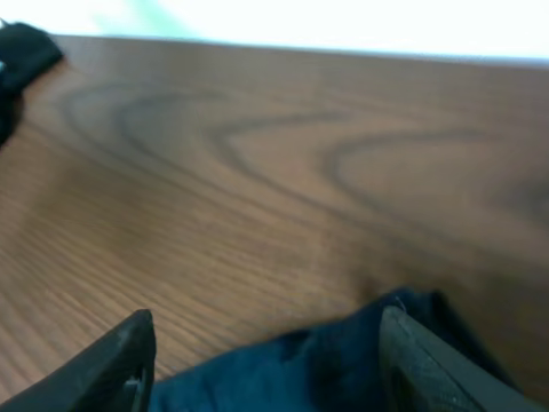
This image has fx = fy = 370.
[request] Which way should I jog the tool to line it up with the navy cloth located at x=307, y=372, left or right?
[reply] right
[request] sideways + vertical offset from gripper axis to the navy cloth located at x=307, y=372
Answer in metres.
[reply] 0.017 to the right; 0.051 down
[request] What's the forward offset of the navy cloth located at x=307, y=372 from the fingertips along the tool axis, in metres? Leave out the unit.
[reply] 0.035
